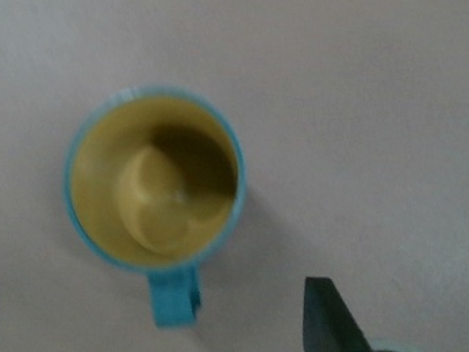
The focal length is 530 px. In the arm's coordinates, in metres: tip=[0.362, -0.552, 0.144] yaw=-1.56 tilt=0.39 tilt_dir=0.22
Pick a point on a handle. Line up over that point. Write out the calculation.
Handle: at (173, 289)
Spot straight below the gripper: (173, 295)
Gap right in the image ≈ 0.000 m
Gap up in the image ≈ 0.003 m
Image right, in the arm's axes = (cos(yaw), sin(yaw)) = (cos(-1.56), sin(-1.56)) = (0.011, -1.000)
Image up, in the arm's axes = (-sin(yaw), cos(yaw)) = (1.000, 0.011)
Move = gap right × image right + gap up × image up = 0.000 × (0.011, -1.000) + 0.003 × (1.000, 0.011) = (0.003, 0.000) m
Goal = tip + move = (0.362, -0.552) + (0.003, 0.000) = (0.365, -0.552) m
Length of the move = √(0.003² + 0.000²) = 0.003 m
Lined up already (within 0.02 m)? 0.003 < 0.02, so yes
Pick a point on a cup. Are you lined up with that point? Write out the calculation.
Cup: at (156, 164)
Spot straight below the gripper: (173, 295)
Gap right in the image ≈ -0.019 m
Gap up in the image ≈ 0.074 m
Image right, in the arm's axes = (cos(yaw), sin(yaw)) = (cos(-1.56), sin(-1.56)) = (0.011, -1.000)
Image up, in the arm's axes = (-sin(yaw), cos(yaw)) = (1.000, 0.011)
Move = gap right × image right + gap up × image up = -0.019 × (0.011, -1.000) + 0.074 × (1.000, 0.011) = (0.074, 0.020) m
Goal = tip + move = (0.362, -0.552) + (0.074, 0.020) = (0.436, -0.532) m
Length of the move = √(0.074² + 0.020²) = 0.077 m
Lined up (within 0.02 m)? 0.077 ≥ 0.02, so no
